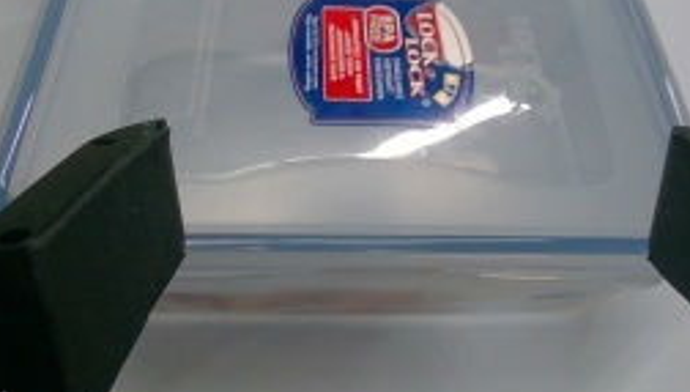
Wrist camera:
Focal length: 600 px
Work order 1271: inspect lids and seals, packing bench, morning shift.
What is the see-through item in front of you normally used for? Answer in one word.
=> Storage
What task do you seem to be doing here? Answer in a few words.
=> Handling a clear plastic box
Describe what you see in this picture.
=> A clear plastic box with a blue-edged lid and a blue, red and white label sits on a pale surface, with two dark gripper fingers in the foreground.
How far is the container at column 346, row 100 from where the picture was taken? Measure in meters.
=> approximately 0.165 meters
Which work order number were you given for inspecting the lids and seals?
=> The work order number is 1271.
